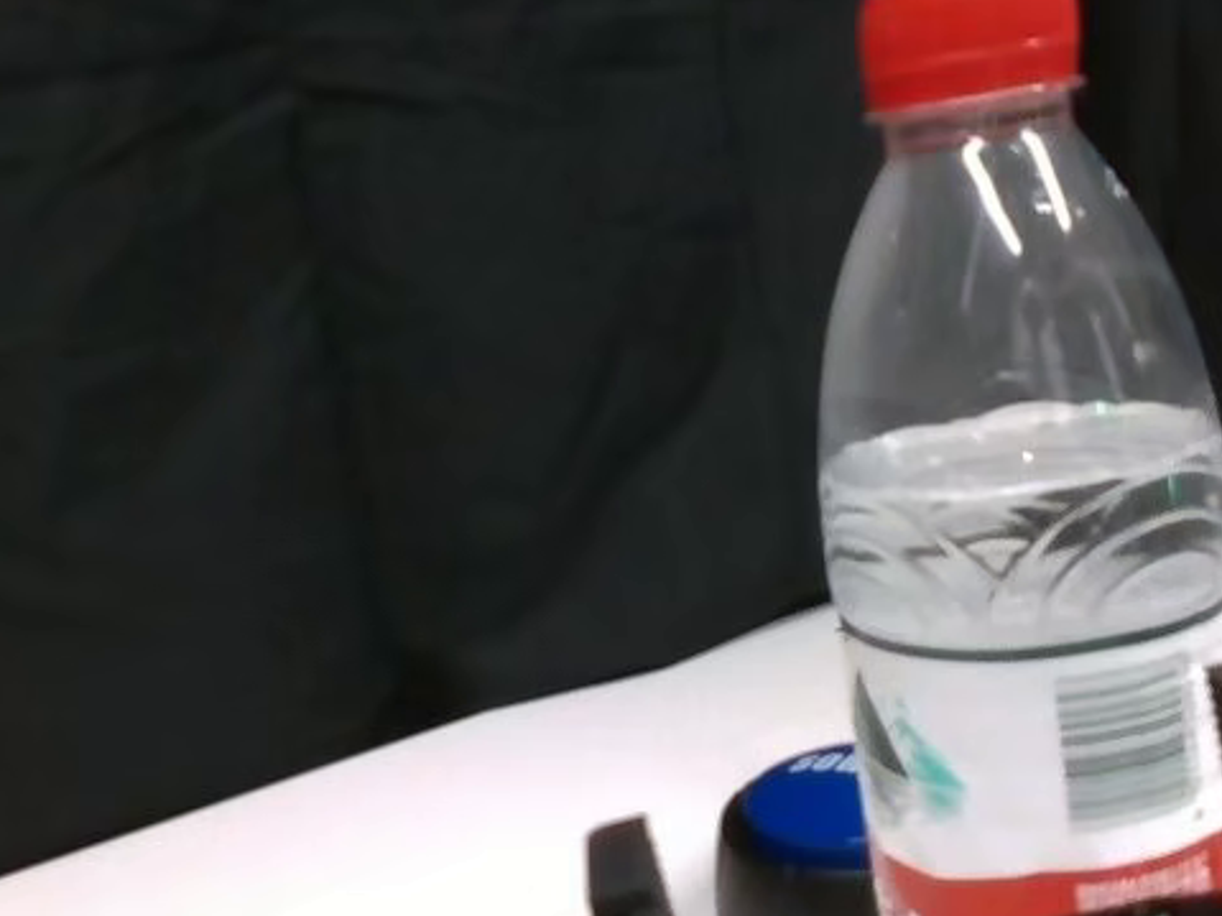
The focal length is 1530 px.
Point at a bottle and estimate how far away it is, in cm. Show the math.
Location: (1024, 498)
Edges: (819, 483), (1218, 423)
Apparent span = √((1218 - 819)² + (483 - 423)²) = 403 px
Real span ≈ 6.1 cm
Distance from the camera = focal length × real span / apparent span = 1530 × 6.1 / 403 = 23.2 cm
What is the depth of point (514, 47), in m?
0.574
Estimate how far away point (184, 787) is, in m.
0.573
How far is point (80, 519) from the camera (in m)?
0.529
